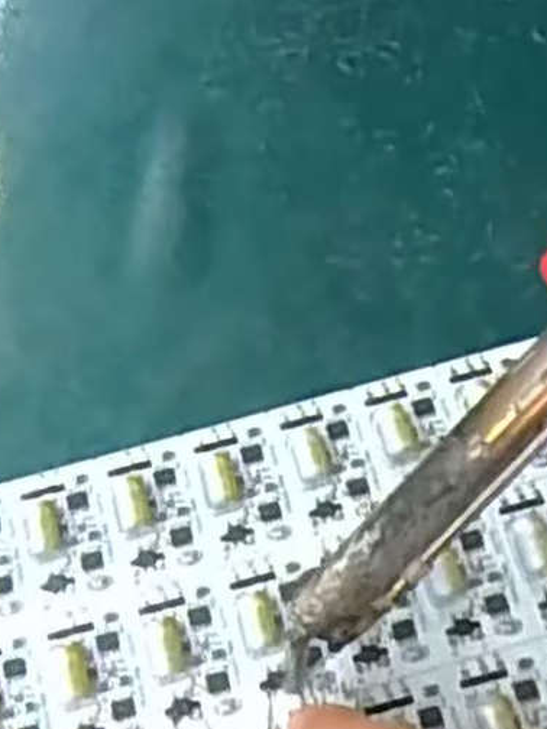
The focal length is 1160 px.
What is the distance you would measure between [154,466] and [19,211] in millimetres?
85

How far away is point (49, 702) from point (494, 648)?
104mm

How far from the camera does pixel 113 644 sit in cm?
27.9

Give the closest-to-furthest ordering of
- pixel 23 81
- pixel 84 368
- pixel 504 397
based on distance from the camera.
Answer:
1. pixel 504 397
2. pixel 84 368
3. pixel 23 81

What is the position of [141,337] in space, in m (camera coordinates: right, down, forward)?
(-0.035, -0.007, 0.307)

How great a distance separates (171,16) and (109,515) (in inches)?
6.02

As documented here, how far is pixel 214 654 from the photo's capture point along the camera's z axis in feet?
0.910

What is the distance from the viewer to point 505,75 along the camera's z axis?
335 mm

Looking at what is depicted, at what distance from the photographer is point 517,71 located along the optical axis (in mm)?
335

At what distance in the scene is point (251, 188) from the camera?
1.066 feet

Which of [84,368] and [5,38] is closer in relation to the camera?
[84,368]

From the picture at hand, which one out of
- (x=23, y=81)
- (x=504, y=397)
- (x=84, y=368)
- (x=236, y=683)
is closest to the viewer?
(x=504, y=397)

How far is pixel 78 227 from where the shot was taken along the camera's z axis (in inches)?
12.56

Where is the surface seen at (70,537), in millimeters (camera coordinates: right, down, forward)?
(-50, 42, 287)

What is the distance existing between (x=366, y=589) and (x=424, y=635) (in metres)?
0.042

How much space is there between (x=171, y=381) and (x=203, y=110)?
0.084 m

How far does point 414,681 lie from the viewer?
0.275 m

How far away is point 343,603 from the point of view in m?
0.245

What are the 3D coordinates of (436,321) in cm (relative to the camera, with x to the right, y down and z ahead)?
(4.3, -1.1, 30.7)

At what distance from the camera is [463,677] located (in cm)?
27.5

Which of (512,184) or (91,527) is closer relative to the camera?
(91,527)

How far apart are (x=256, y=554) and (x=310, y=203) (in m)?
0.099

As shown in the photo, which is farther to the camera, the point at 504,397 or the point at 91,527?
the point at 91,527
